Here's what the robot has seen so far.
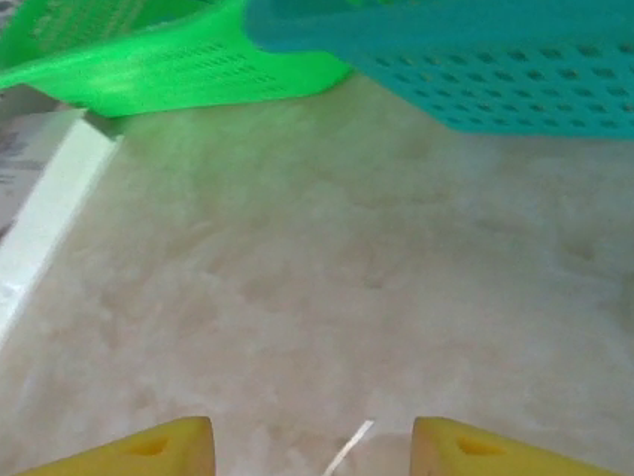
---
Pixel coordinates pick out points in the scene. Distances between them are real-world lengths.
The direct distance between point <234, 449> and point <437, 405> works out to 97 mm.
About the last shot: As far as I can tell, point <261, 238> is 320 mm from the camera.
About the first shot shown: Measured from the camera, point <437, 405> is 217 mm away.
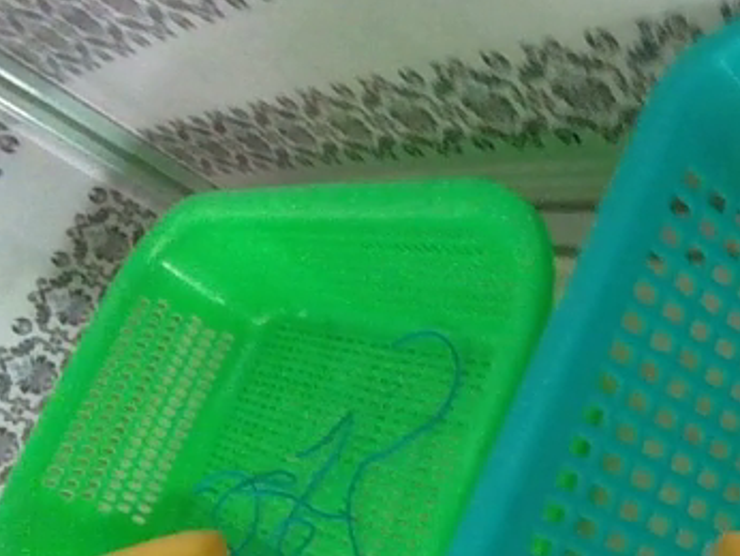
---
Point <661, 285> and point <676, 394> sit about 36 mm from each other.
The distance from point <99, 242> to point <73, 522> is 253 mm.
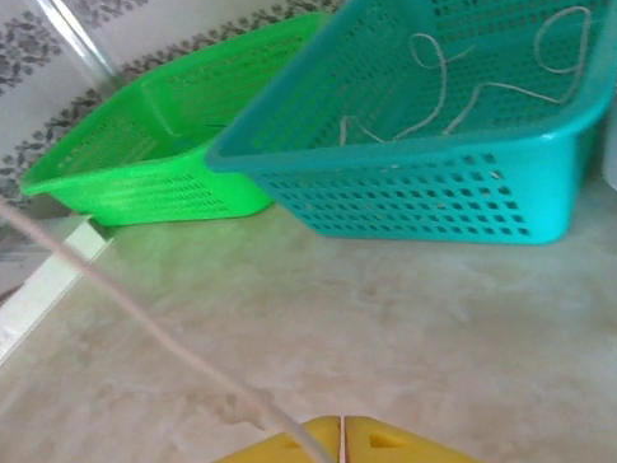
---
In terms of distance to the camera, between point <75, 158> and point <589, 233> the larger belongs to point <75, 158>.
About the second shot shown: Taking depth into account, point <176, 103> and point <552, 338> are 412 mm apart.
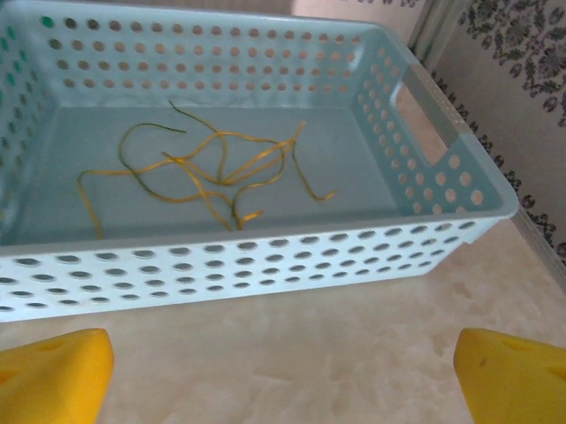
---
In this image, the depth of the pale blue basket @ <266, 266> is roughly 177 mm.
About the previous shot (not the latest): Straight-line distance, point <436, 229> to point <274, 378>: 143 mm.
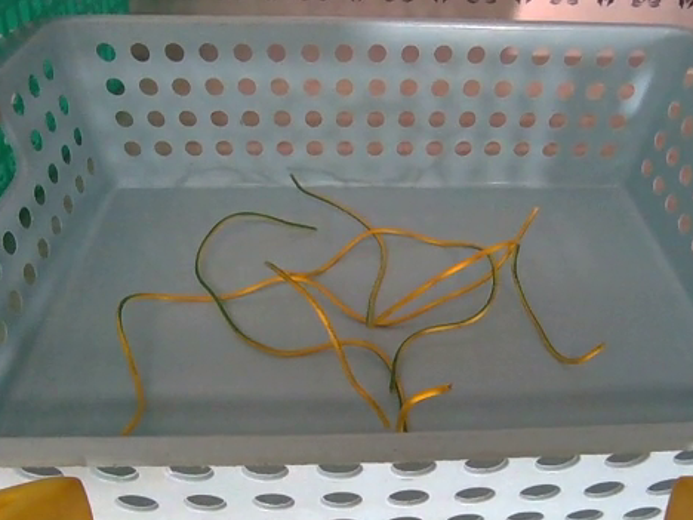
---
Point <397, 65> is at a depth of 267 mm.
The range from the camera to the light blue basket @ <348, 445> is 105 mm.
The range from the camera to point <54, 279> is 244 mm.
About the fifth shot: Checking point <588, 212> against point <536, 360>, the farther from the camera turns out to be point <588, 212>.
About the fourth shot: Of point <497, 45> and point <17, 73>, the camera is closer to point <17, 73>.
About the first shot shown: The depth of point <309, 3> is 227 mm.
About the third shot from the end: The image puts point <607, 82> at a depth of 210 mm.
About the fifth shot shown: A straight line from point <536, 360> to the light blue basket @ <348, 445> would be 134 mm long.
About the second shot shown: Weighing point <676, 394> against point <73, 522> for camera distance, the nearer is point <676, 394>.
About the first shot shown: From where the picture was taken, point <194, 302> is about 327 mm away.
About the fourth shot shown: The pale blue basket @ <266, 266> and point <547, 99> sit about 343 mm from each other.
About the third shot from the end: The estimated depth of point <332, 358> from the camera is 310 mm.
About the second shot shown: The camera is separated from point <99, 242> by 718 mm.
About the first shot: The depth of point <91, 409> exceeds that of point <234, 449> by 72 mm.
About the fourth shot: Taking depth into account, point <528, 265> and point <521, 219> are 84 mm apart.
